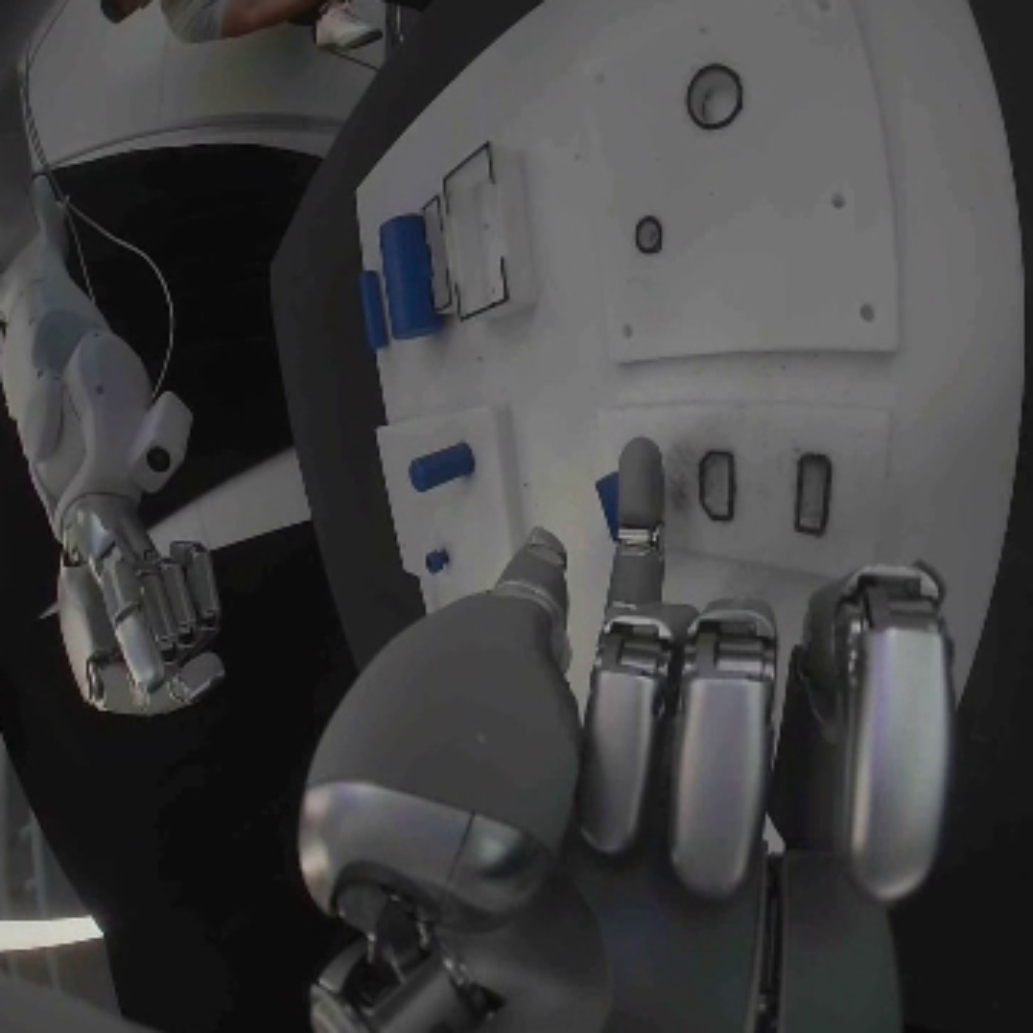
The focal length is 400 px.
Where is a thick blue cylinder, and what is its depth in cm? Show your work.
Position in the image: (404, 240)
Opposite edges: (401, 218), (418, 335)
Size in the image = √((418 - 401)² + (335 - 218)²) = 118 px
Physical size ≈ 6.0 cm
Depth = focal length × physical size / size in the image = 400 × 6.0 / 118 = 20.3 cm
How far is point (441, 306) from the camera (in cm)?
20.8
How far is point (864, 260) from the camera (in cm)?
8.7
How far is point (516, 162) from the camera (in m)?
0.155
